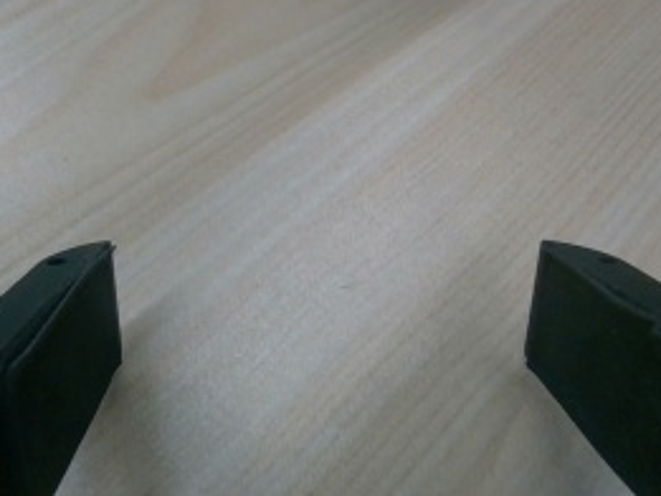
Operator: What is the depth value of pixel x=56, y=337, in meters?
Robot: Around 0.068m
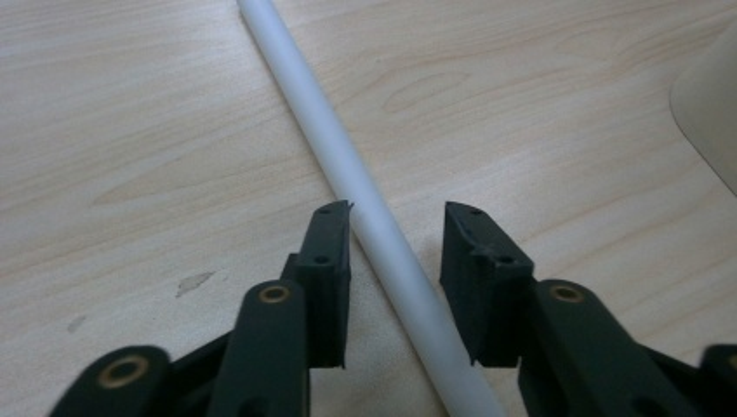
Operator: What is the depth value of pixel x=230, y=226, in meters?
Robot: Around 0.116m
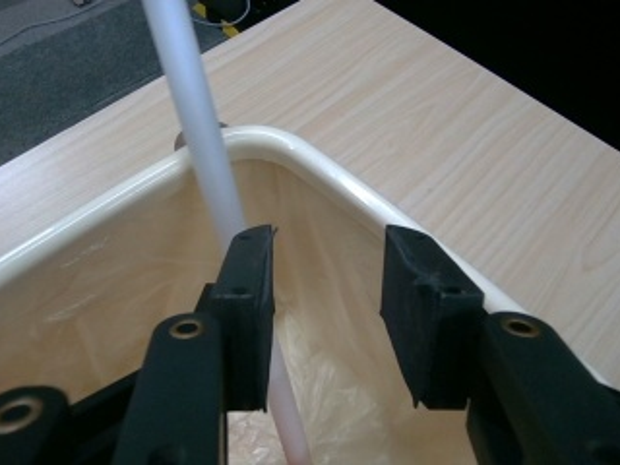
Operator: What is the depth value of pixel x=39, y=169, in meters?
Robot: Around 0.300m
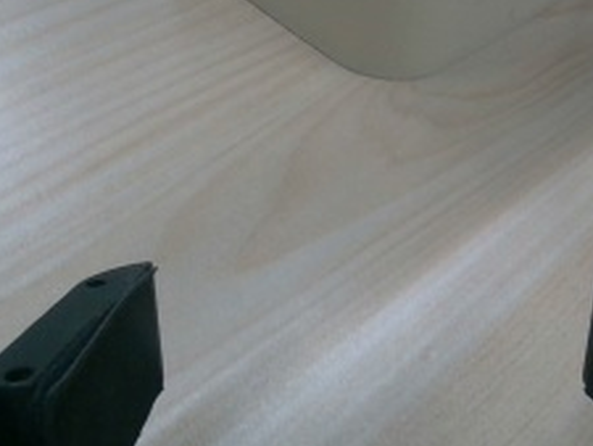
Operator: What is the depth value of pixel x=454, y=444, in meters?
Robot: Around 0.119m
